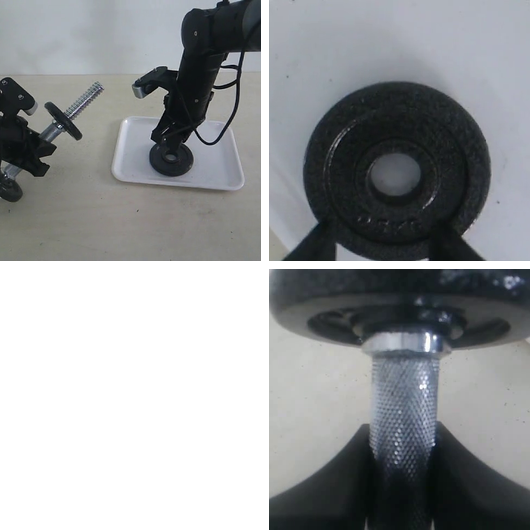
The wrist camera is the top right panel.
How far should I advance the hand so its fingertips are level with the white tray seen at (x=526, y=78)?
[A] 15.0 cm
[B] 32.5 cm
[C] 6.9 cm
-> [C]
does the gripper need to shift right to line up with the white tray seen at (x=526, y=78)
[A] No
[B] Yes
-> [B]
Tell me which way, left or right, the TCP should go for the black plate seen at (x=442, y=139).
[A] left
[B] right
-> [B]
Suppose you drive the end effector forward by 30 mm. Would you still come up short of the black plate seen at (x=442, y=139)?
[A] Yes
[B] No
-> [A]
